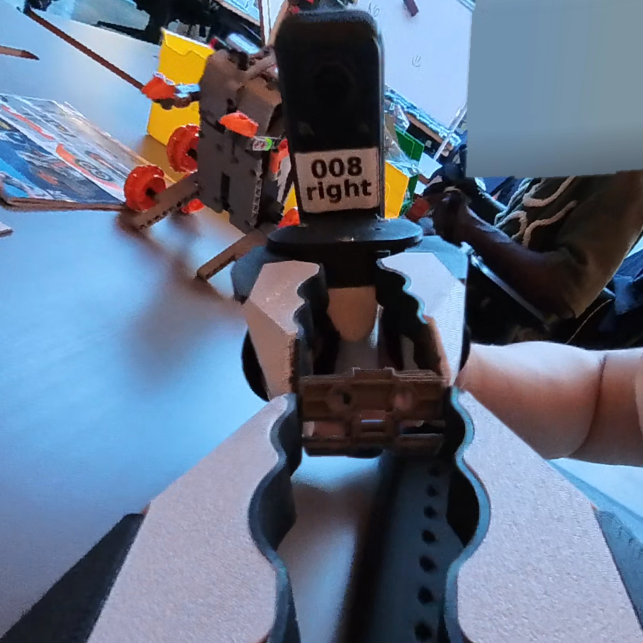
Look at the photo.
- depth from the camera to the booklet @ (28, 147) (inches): 19.4
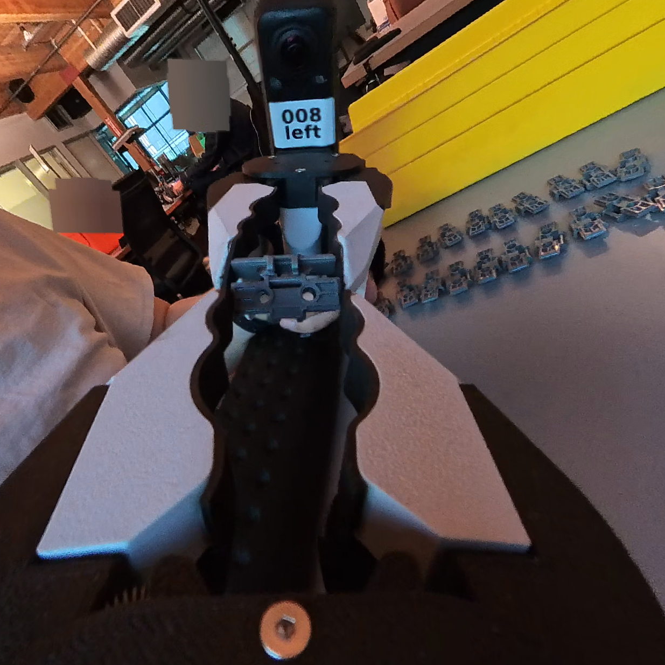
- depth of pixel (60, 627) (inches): 2.0
